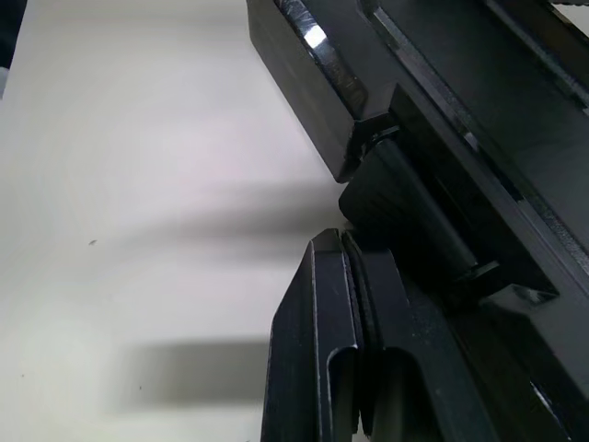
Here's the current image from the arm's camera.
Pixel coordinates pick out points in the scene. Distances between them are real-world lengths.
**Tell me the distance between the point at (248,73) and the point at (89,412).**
Approx. 10.9 centimetres.

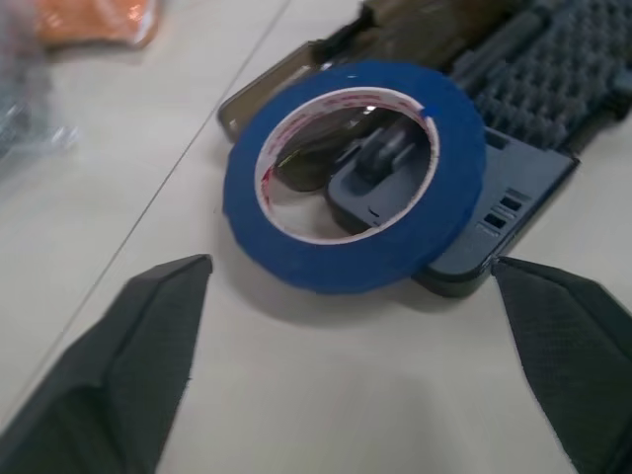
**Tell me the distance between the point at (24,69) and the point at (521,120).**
Approx. 36.1 centimetres.

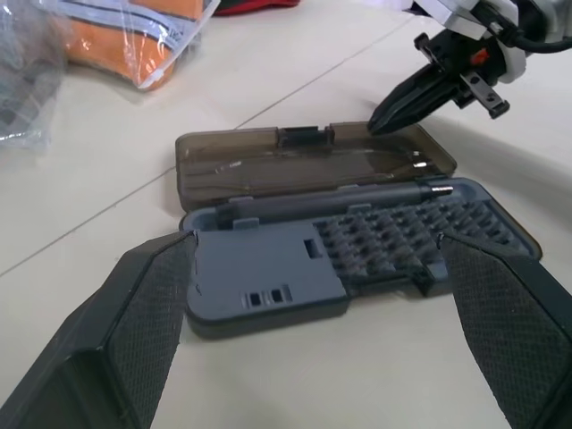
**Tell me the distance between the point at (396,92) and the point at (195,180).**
Approx. 17.6 centimetres.

